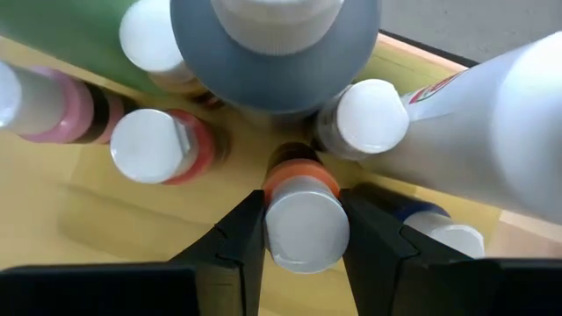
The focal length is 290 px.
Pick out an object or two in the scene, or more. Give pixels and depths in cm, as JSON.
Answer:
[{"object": "grey bottle", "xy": [273, 53], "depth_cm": 6.1}, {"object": "green bottle", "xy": [71, 35], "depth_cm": 9.7}, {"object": "orange bottle", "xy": [302, 219], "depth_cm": 8.3}, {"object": "red bottle", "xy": [154, 144], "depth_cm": 10.1}, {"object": "white bottle", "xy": [492, 123], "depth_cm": 6.8}, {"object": "yellow tray", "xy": [79, 219], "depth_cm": 20.2}]

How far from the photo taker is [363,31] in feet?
0.215

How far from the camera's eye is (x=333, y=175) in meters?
0.202

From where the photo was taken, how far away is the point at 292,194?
0.083 m

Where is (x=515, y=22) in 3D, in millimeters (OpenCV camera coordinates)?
(837, -470, 1008)

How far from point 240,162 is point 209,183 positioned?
0.026 m

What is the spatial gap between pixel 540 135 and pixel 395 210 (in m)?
0.075

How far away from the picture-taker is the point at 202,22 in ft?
0.209

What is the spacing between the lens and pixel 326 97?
0.072 m

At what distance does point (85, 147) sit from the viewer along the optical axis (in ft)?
0.656

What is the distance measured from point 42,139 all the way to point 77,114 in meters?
0.018

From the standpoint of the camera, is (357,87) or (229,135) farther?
(229,135)

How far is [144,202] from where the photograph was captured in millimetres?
203

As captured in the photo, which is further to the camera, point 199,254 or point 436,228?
point 436,228

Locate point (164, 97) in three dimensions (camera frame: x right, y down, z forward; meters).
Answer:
(-0.080, -0.040, 0.200)

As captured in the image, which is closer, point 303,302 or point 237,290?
point 237,290

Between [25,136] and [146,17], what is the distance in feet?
0.249

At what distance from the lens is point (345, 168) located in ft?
0.664
